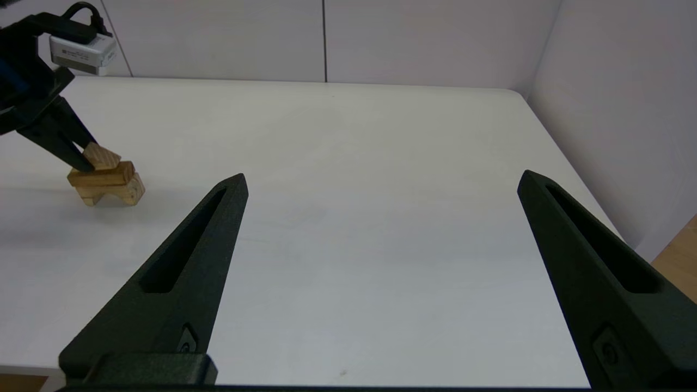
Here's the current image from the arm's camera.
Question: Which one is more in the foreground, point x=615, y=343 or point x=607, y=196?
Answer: point x=615, y=343

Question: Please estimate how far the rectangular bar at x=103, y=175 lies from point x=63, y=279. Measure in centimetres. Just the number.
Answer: 11.2

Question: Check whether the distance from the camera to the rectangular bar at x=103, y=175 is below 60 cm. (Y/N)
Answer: Y

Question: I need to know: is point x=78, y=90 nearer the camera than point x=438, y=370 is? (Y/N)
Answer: N

